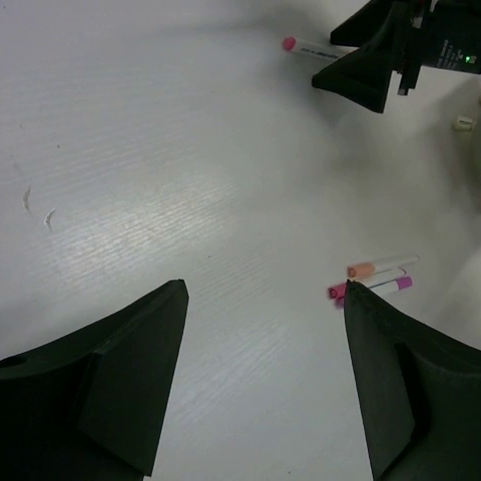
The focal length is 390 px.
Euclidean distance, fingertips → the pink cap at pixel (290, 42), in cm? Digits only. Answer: 32.3
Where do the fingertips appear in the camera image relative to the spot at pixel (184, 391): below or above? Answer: Above.
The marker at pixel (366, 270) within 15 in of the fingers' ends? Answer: Yes.
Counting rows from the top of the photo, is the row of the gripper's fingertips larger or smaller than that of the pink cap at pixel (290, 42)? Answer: Larger.
